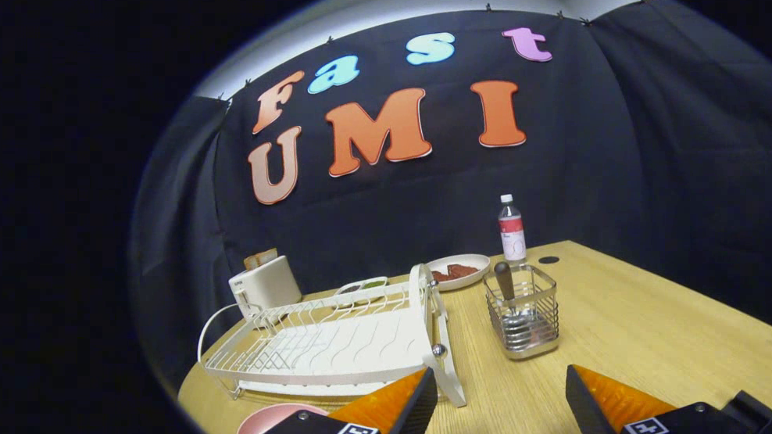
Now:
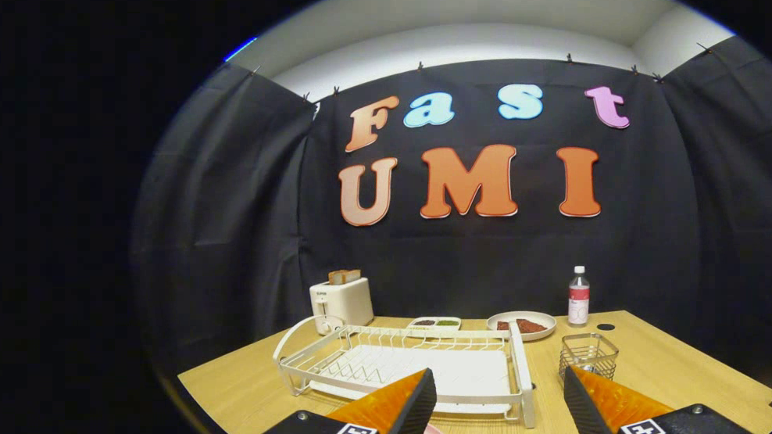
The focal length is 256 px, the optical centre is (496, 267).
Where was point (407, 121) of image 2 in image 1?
[311, 89]
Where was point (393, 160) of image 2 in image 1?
[297, 128]
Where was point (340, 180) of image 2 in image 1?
[249, 163]
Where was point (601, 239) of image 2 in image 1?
[529, 167]
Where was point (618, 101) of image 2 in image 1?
[539, 39]
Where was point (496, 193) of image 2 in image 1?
[406, 136]
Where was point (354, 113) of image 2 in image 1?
[261, 97]
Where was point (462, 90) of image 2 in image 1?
[369, 49]
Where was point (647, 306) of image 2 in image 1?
[593, 233]
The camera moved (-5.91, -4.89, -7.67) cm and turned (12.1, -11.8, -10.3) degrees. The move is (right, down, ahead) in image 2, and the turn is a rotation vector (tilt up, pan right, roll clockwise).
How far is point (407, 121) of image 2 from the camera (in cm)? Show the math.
Same point in image 1: (311, 89)
Lens distortion: too large to triangulate
Depth by eye ≈ 83.0 cm
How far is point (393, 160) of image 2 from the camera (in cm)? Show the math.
Same point in image 1: (297, 128)
Lens distortion: too large to triangulate
Depth by eye ≈ 85.1 cm
